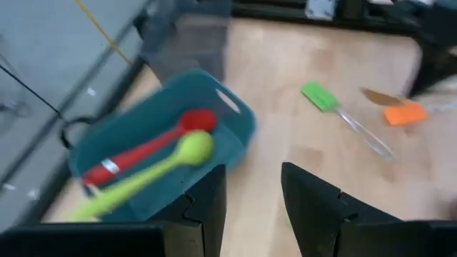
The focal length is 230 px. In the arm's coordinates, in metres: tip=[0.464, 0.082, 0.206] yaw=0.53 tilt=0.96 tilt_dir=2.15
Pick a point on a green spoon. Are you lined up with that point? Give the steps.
Green spoon: at (154, 171)
Spot straight below the gripper: (250, 243)
Gap right in the image: about -0.108 m
Gap up in the image: about 0.067 m
Image right, in the arm's axes = (cos(yaw), sin(yaw)) = (cos(0.53), sin(0.53)) = (0.863, 0.506)
Image up, in the arm's axes = (-sin(yaw), cos(yaw)) = (-0.506, 0.863)
Move = gap right * image right + gap up * image up = -0.108 * (0.863, 0.506) + 0.067 * (-0.506, 0.863) = (-0.127, 0.003) m
Target = tip + move = (0.464, 0.082) + (-0.127, 0.003) = (0.337, 0.085) m
Length of the move = sqrt((-0.127)^2 + 0.003^2) = 0.127 m
Lined up (within 0.02 m)? 0.127 >= 0.02, so no
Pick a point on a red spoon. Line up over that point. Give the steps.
Red spoon: at (149, 145)
Spot straight below the gripper: (250, 243)
Gap right in the image: about -0.132 m
Gap up in the image: about 0.115 m
Image right, in the arm's axes = (cos(yaw), sin(yaw)) = (cos(0.53), sin(0.53)) = (0.863, 0.506)
Image up, in the arm's axes = (-sin(yaw), cos(yaw)) = (-0.506, 0.863)
Move = gap right * image right + gap up * image up = -0.132 * (0.863, 0.506) + 0.115 * (-0.506, 0.863) = (-0.172, 0.032) m
Target = tip + move = (0.464, 0.082) + (-0.172, 0.032) = (0.292, 0.114) m
Length of the move = sqrt((-0.172)^2 + 0.032^2) = 0.175 m
Lined up before the move (within 0.02 m)? 0.175 >= 0.02, so no
